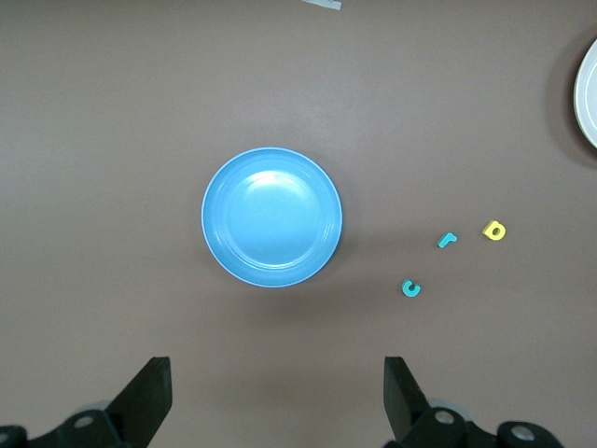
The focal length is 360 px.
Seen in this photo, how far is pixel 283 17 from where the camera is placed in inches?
19.21

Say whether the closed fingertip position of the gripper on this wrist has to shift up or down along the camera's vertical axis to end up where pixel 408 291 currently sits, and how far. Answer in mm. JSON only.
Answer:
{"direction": "down", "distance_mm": 30}

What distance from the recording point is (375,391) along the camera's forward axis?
558mm

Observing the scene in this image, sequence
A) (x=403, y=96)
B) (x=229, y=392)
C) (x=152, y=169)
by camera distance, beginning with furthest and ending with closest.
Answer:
(x=229, y=392)
(x=152, y=169)
(x=403, y=96)

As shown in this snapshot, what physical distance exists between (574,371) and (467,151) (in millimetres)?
369

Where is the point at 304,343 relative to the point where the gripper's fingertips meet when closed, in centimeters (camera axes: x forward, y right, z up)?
(38.9, 1.5, -11.5)

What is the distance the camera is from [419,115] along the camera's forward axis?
497 mm

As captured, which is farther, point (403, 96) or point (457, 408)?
point (457, 408)

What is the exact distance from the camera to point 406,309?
0.538m

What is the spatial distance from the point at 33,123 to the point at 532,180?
2.372 ft

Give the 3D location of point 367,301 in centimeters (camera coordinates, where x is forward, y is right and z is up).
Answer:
(53.9, 9.9, -10.9)

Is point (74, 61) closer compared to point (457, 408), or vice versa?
point (74, 61)

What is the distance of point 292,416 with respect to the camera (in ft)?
1.877

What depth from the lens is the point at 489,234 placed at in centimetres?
51.2

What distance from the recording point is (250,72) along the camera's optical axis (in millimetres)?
501

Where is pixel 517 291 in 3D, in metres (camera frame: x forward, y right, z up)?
(0.525, 0.316, -0.093)

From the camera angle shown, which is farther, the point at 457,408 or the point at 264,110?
the point at 457,408

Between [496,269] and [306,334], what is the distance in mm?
296

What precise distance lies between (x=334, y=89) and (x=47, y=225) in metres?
0.476

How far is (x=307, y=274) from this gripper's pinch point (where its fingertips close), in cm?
35.1

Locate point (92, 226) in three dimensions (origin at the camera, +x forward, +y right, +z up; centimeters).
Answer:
(54.5, -31.6, 0.3)

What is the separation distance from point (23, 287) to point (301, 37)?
22.34 inches

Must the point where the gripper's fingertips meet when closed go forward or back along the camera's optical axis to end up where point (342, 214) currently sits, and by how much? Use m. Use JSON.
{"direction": "forward", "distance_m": 0.358}

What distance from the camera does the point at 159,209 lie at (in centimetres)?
53.5

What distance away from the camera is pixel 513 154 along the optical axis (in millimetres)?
498

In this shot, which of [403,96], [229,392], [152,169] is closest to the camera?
[403,96]

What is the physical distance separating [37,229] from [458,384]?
68.7 centimetres
